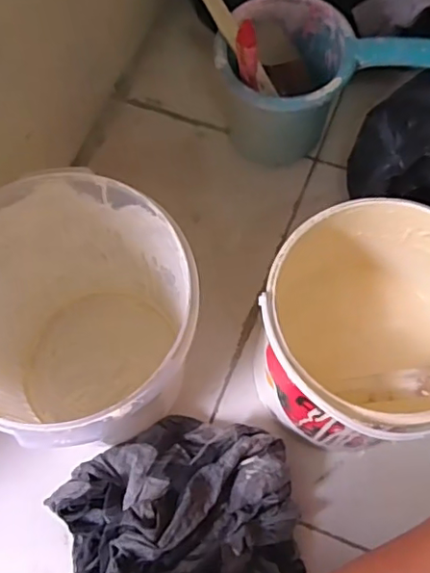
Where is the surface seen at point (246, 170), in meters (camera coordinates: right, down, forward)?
(0.036, -0.132, 0.686)

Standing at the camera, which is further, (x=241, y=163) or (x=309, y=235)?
(x=241, y=163)

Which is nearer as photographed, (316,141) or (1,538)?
(1,538)

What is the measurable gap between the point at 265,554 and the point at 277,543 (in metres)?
0.015

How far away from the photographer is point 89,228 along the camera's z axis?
51.7cm

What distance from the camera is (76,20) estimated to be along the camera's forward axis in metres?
0.632

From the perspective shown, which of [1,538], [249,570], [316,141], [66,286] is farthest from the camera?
[316,141]

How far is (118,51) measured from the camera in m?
0.699

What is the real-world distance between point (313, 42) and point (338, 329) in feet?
1.049

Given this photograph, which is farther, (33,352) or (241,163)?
(241,163)

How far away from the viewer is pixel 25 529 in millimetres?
500

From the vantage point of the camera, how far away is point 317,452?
0.543m

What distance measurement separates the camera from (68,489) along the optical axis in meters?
0.479

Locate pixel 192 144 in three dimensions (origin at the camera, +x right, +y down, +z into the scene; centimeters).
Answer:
(-2.8, -16.5, 69.8)

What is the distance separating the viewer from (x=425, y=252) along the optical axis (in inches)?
19.28

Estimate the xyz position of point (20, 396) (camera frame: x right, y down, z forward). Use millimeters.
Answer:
(-199, 114, 552)

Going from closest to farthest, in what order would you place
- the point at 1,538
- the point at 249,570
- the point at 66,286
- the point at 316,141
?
the point at 249,570
the point at 1,538
the point at 66,286
the point at 316,141

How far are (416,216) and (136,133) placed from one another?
1.198ft

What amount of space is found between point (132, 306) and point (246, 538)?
26.6 cm

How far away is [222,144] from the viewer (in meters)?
0.698

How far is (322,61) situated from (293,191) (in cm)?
13.8

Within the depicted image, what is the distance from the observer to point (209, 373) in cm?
58.1

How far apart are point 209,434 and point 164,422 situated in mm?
46
